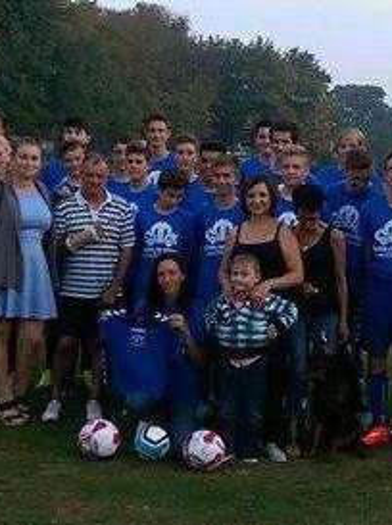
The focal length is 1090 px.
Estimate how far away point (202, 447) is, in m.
6.734
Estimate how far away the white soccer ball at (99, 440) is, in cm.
693.0
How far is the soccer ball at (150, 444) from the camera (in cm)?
695.9
